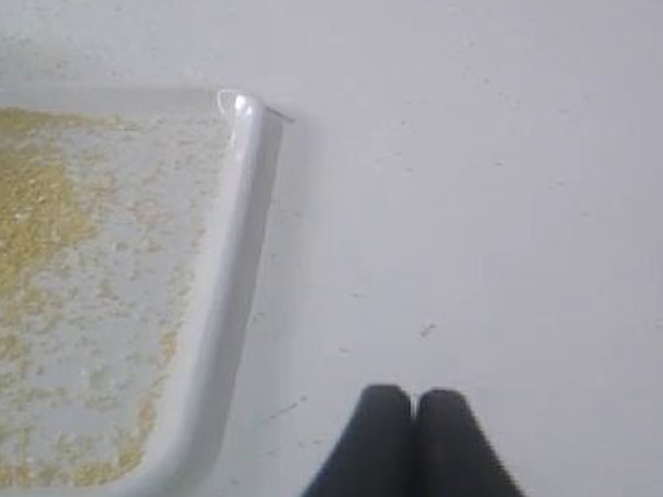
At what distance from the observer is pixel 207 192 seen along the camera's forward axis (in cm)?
43.0

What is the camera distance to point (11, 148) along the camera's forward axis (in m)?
0.470

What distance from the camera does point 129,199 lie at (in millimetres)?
429

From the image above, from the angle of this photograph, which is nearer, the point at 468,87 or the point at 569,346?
the point at 569,346

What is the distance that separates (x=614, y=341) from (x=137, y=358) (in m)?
0.180

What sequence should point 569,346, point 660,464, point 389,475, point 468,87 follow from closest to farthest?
point 389,475, point 660,464, point 569,346, point 468,87

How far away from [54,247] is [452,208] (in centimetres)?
17.5

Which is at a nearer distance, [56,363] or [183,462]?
[183,462]

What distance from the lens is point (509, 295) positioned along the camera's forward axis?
1.196ft

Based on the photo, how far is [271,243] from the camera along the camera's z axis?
0.401 m

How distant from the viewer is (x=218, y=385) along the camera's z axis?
339mm

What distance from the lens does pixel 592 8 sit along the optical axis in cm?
56.8

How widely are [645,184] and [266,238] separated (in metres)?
0.178

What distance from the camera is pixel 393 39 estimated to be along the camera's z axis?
21.54 inches

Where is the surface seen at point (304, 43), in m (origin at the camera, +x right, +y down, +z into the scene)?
(-0.016, -0.124, 0.548)

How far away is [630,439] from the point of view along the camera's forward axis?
1.004 feet

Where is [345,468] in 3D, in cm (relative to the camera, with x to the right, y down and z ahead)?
(0.2, 2.3, 9.4)

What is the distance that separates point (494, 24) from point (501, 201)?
18.6 cm

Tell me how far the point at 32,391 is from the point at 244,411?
0.077 m

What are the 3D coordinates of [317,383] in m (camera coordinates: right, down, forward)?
(-0.005, 0.049, 0.336)

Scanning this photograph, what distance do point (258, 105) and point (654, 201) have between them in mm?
206

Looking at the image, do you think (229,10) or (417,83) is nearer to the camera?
(417,83)

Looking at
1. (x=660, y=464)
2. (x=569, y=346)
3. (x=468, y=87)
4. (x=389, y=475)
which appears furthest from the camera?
(x=468, y=87)
